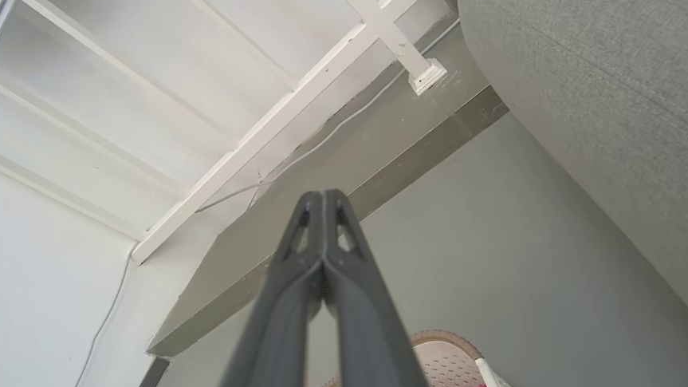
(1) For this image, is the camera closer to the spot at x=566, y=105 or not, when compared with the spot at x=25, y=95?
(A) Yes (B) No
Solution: A
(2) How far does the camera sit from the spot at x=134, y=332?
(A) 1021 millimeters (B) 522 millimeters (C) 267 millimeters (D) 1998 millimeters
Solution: A
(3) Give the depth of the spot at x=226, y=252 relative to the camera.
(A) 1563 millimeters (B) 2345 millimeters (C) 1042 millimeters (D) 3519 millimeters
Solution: C
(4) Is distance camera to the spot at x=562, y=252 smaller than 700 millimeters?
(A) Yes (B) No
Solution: A
